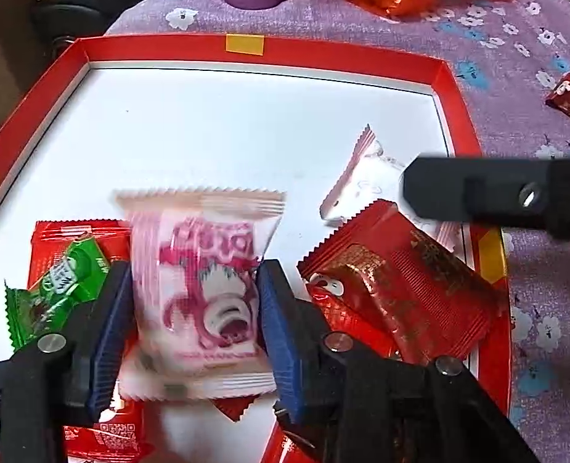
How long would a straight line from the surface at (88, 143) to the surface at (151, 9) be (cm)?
I get 15 cm.

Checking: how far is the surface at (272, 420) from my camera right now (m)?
0.13 m.

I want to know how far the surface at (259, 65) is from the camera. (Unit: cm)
It's 23 cm away.

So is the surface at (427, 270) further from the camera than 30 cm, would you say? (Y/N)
N

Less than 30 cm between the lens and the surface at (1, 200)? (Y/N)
Y

